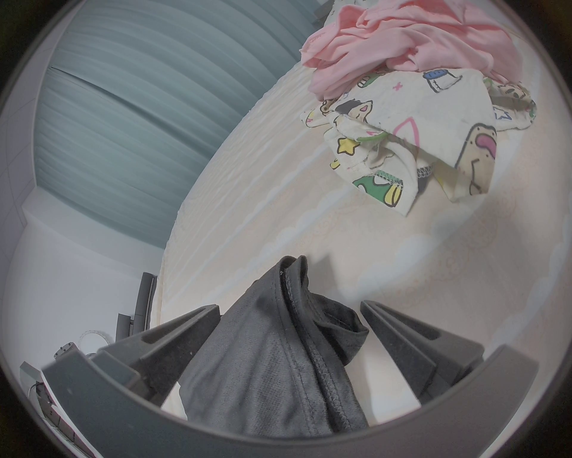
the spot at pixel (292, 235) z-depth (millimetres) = 155
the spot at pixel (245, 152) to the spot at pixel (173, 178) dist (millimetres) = 1411
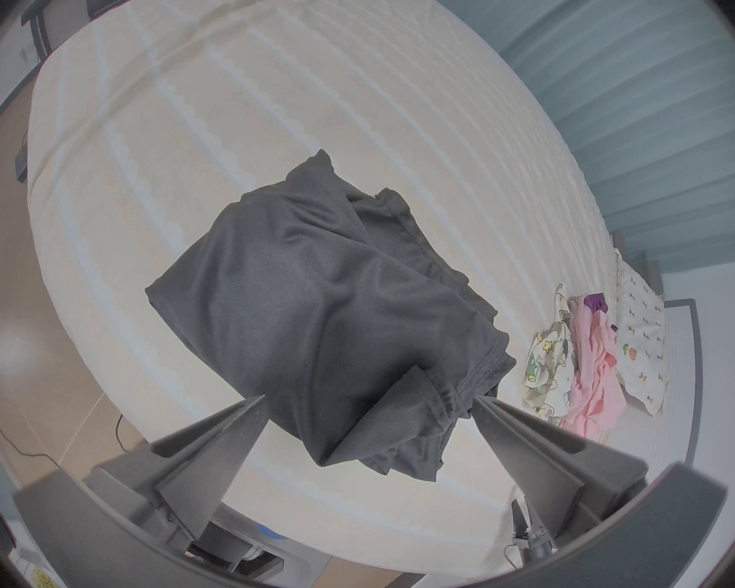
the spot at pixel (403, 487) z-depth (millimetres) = 195
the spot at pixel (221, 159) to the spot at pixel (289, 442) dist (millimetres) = 255
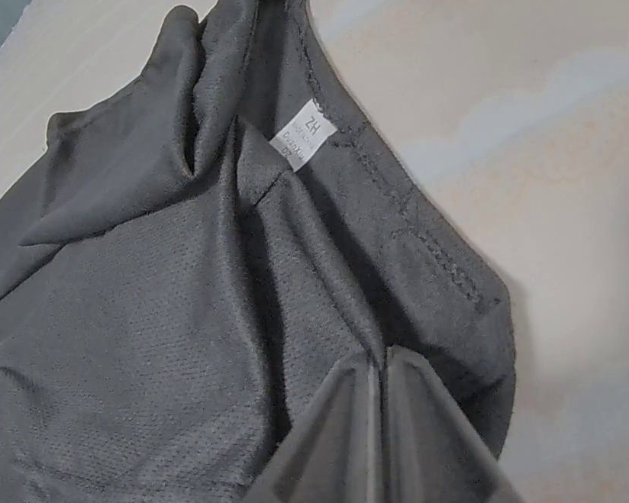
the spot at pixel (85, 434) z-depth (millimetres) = 132
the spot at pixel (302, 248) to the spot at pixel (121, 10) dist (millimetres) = 355
